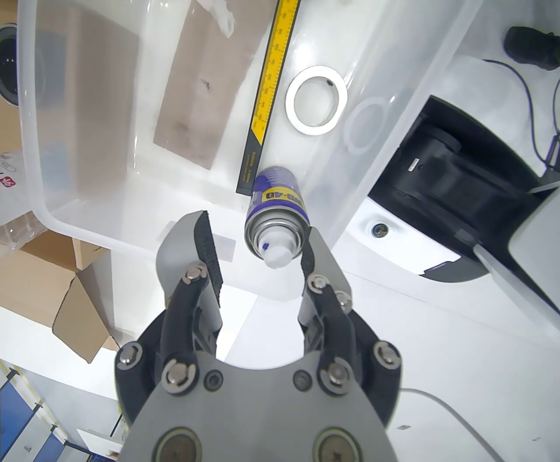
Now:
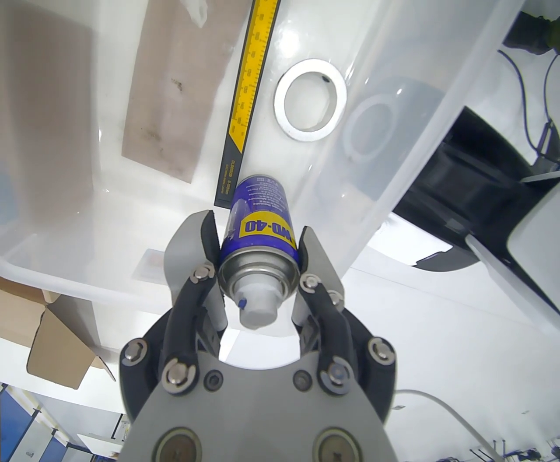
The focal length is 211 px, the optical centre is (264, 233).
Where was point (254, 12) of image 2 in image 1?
[274, 28]
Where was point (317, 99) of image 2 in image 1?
[323, 99]
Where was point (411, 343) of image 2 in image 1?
[418, 359]
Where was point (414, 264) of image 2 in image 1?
[422, 273]
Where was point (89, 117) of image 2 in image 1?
[130, 108]
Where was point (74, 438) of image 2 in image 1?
[72, 435]
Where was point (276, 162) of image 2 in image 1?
[286, 153]
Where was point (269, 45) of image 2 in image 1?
[286, 54]
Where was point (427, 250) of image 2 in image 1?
[435, 259]
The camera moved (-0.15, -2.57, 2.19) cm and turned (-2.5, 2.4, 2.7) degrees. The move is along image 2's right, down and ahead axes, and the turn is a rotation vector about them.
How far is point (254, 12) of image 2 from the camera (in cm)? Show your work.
Match in image 1: (274, 28)
Lens distortion: too large to triangulate
Estimated depth ≈ 11.7 cm
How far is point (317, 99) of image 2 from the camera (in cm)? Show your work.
Match in image 1: (323, 99)
Lens distortion: small
Corrected for the turn = (323, 99) rotated by (2.5, -2.4, -2.7) degrees = (308, 85)
Disparity in y = 85 − 99 = -14 px
Pixels from centre = 85 − 233 = -148 px
Depth = (focal length × move down − pixels from centre × move ahead) ÷ disparity = (211 × (-2.57) − (-148) × 2.19) ÷ (-14) = (-542.27 − (-324.12)) ÷ (-14) = -218.15 ÷ (-14) = 15.6 cm
